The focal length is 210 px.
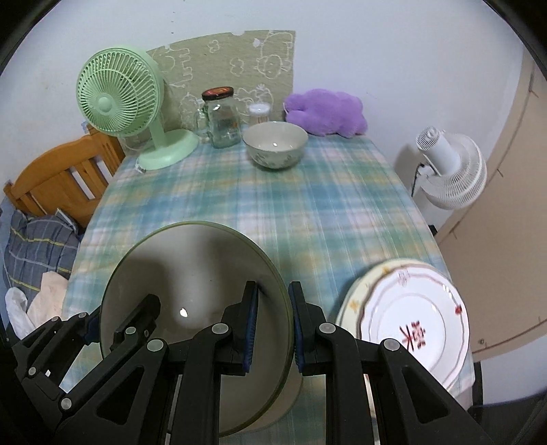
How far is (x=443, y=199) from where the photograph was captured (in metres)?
0.496

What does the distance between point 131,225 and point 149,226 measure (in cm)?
4.6

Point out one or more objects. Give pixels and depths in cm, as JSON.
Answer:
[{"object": "white fan", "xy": [448, 171], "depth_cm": 47.7}, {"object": "large green-rimmed bowl", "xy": [191, 274], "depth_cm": 14.8}, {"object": "smaller patterned bowl", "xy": [275, 145], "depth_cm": 41.7}]

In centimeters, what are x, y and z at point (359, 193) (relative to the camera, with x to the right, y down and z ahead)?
(16.8, -7.8, 37.7)

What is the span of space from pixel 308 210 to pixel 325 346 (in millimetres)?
295

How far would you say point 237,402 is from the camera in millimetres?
91

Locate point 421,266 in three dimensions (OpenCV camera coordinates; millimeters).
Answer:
(199, 43, 228)

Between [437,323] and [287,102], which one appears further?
[287,102]

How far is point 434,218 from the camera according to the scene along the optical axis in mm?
1050

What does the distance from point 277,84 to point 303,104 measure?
0.311 ft

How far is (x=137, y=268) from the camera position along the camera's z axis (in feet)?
0.412

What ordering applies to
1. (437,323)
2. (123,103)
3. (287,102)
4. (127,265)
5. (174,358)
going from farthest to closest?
(287,102) > (123,103) > (437,323) > (127,265) > (174,358)

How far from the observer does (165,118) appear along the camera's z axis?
1.618 ft

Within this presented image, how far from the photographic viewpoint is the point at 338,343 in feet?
0.223

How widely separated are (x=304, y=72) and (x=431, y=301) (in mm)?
582

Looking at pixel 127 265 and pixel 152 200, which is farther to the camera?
pixel 152 200

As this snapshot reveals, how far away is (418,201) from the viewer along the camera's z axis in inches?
36.26

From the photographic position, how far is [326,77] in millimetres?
448
